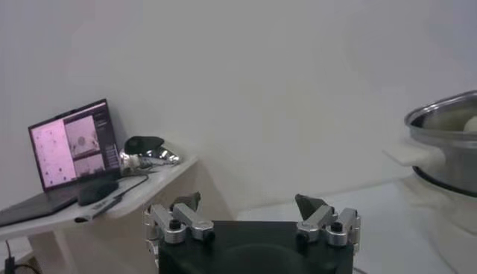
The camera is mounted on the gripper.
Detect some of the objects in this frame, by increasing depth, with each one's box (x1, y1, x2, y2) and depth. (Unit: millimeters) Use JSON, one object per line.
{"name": "white electric cooking pot", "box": [384, 91, 477, 274], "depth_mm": 287}
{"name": "shiny silver object", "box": [405, 91, 477, 195], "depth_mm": 407}
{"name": "black computer mouse", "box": [78, 181, 119, 206], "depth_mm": 560}
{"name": "shiny silver object", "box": [119, 144, 182, 171], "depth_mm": 740}
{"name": "black laptop", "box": [0, 99, 120, 226], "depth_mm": 858}

